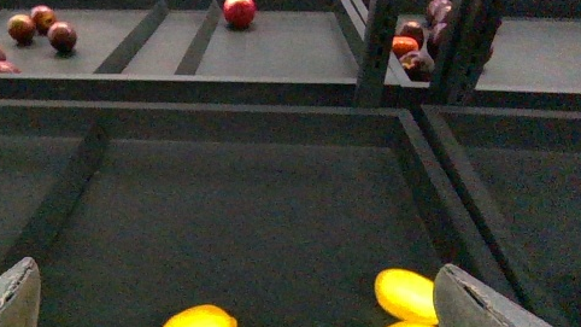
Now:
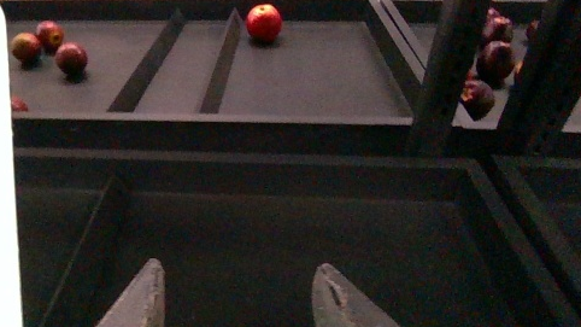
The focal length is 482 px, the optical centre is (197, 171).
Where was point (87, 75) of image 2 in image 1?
[76, 52]
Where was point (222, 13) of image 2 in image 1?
[203, 4]
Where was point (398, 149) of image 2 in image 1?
[345, 104]
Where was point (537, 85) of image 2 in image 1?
[457, 43]
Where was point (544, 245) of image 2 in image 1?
[456, 171]
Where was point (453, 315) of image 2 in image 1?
[378, 227]
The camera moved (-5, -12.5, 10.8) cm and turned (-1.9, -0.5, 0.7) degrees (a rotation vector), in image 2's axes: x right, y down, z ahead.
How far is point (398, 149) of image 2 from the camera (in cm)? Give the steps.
Same point in image 1: (345, 104)
Lens distortion: small
Corrected for the turn = (345, 104) rotated by (1.9, 0.5, -0.7) degrees = (349, 86)
Shift in y = 86 - 149 = -63 px
Pixels from centre = 86 - 171 = -85 px
Depth = (focal length * move down - pixels from centre * move ahead) / shift = (482 * (-12.5) - (-85) * 10.8) / (-63) = (-6025 - (-918)) / (-63) = -5107 / (-63) = 81.1 cm
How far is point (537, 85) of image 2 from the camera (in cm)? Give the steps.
Same point in image 1: (457, 43)
Lens distortion: small
Corrected for the turn = (457, 43) rotated by (1.9, 0.5, -0.7) degrees = (463, 22)
Shift in x = 463 - 537 = -74 px
Pixels from centre = 463 - 197 = 266 px
Depth = (focal length * move right - pixels from centre * move ahead) / shift = (482 * (-5) - 266 * 10.8) / (-74) = (-2410 - 2872.8) / (-74) = -5282.8 / (-74) = 71.4 cm
